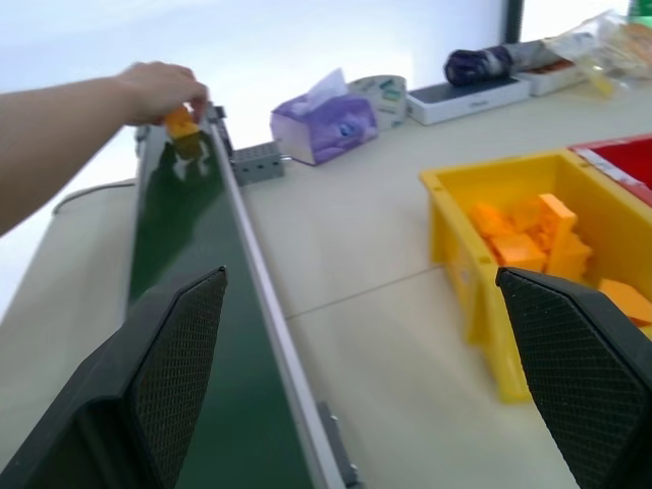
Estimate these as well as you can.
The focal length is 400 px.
What's the as-the-crow-flies distance from the small yellow-orange plastic brick at pixel (181, 122) to the spot at pixel (555, 76) (inches)? Answer: 21.6
camera to the small yellow-orange plastic brick at pixel (181, 122) distance pls
In inches, please. Answer: 19.5
How far into the scene is the spot at pixel (431, 227), counting from the camera (inches)? Answer: 12.5
the depth at the spot at pixel (348, 350) (inches)? Answer: 11.1
At what distance from the camera does the spot at pixel (187, 118) appear (inches)? Answer: 19.7
